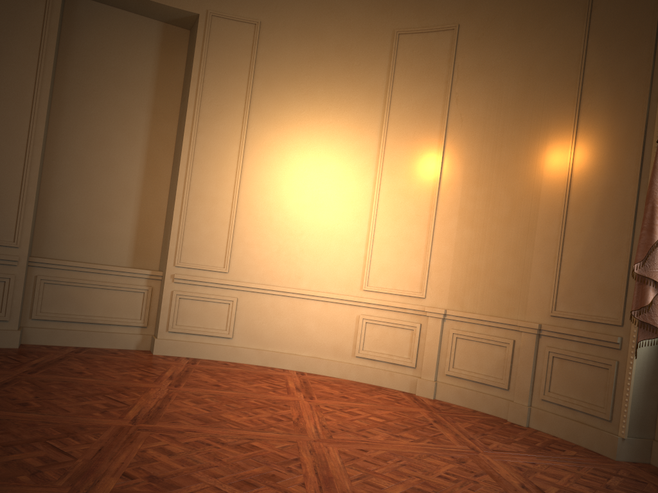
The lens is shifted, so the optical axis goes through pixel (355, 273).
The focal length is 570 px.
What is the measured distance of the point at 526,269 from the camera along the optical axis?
5.09m

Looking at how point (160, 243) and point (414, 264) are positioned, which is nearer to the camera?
point (414, 264)

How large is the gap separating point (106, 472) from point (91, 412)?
3.57 ft

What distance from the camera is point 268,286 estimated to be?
6.25m

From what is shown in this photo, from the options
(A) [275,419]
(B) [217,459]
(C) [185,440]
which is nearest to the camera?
(B) [217,459]

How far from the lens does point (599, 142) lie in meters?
4.63

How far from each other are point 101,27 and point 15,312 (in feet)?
10.5

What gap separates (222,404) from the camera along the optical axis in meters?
4.31

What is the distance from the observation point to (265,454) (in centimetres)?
328

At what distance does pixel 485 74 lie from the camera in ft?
18.4

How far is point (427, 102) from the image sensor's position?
5.92 meters

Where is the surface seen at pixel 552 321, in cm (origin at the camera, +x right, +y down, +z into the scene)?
(167, 42, 482)

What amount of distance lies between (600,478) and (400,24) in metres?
4.82

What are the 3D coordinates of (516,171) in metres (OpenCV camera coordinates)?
(1.50, -0.94, 5.27)

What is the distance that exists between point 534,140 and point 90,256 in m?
4.80

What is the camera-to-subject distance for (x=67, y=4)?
608 centimetres

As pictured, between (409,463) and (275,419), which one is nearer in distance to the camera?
(409,463)

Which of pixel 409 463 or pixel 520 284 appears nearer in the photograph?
pixel 409 463

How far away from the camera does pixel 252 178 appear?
631 cm

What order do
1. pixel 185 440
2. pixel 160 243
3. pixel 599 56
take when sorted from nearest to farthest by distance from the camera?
pixel 185 440 < pixel 599 56 < pixel 160 243

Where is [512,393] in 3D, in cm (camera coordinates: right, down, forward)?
(140, 107, 507)

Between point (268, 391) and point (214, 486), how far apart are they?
225cm

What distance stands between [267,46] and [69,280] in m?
3.31
